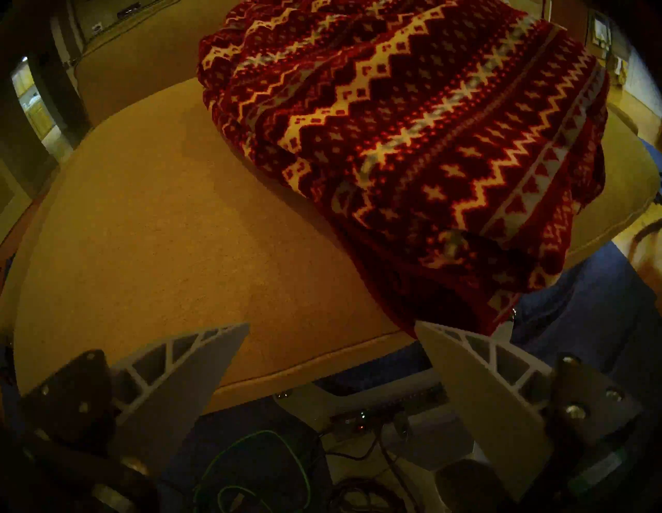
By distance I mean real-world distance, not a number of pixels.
Q1. Give me the direct distance from point (104, 230) to point (284, 123). Tell me briefly.
A1. That's roughly 244 millimeters.

Q2. From the camera, how far is point (104, 230)? Tell me briefly.
A2. Around 251 millimeters.

Q3. Are the camera and point (119, 413) separated by more than 30 millimeters?
A3. yes

Q4. how far away is point (277, 112) from the camera in this shot
Tell me briefly.
A4. Roughly 200 millimeters.

Q5. i need the depth for point (551, 159)
Tell me briefly.
A5. Estimated at 126 millimeters.

Q6. From the camera's point of view, which is nearer: point (284, 123) or point (423, 380)? Tell me briefly.
A6. Pretty sure it's point (284, 123).

Q7. Estimate how far from the lens point (339, 442) is. Tell me briefly.
A7. Its depth is about 585 millimeters.

